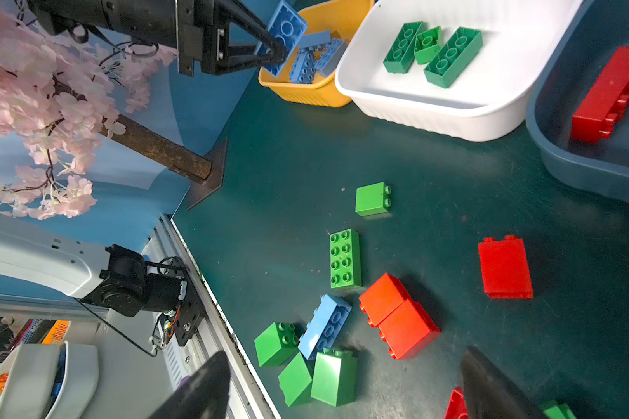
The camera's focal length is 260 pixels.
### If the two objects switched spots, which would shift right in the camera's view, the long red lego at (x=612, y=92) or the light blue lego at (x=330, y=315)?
the light blue lego

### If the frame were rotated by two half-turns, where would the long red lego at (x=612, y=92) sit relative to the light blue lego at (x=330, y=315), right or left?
right

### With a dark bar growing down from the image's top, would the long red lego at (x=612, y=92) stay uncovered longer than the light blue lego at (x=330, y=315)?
no

